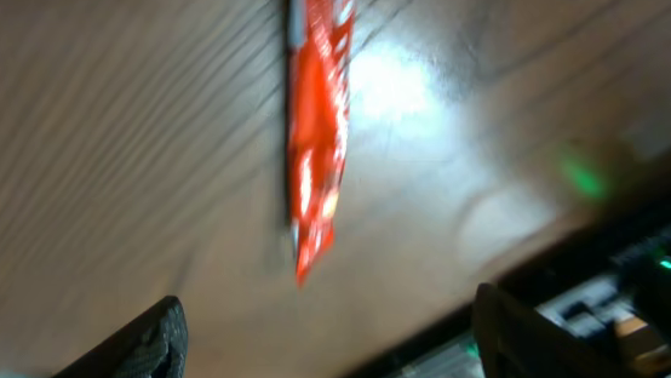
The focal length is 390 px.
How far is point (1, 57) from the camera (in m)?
0.133
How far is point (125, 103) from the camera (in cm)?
15.2
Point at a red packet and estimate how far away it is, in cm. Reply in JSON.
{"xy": [321, 15], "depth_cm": 13.0}
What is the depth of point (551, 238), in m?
0.268
